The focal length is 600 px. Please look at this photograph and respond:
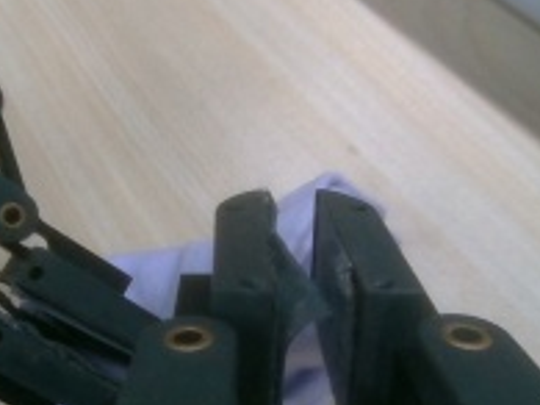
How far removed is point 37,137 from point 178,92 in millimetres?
52

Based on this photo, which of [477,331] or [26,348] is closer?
[477,331]

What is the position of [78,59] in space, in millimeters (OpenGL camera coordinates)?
(-72, 54, -221)

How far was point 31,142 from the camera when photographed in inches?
8.09

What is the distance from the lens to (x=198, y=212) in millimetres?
183

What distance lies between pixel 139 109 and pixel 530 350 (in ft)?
0.46

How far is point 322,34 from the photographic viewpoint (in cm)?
20.9

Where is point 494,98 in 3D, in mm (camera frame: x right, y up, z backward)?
(68, 32, -187)

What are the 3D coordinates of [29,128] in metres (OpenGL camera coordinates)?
(-0.086, 0.026, -0.209)

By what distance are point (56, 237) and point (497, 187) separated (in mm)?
120

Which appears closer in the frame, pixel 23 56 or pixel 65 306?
pixel 65 306

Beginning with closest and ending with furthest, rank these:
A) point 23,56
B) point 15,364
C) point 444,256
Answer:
point 15,364 → point 444,256 → point 23,56

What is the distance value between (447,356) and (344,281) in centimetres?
1.8

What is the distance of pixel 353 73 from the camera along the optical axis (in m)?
0.20

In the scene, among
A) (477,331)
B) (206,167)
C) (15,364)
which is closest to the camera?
(477,331)

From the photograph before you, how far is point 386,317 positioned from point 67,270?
0.217 feet

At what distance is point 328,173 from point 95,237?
2.92 inches

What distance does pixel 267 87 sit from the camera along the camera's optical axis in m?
0.20

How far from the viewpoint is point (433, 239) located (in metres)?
0.17

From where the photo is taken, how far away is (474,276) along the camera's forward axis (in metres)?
0.16

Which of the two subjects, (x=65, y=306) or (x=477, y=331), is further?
(x=65, y=306)

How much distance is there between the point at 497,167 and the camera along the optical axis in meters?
0.18

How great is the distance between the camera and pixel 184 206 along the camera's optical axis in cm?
18.4
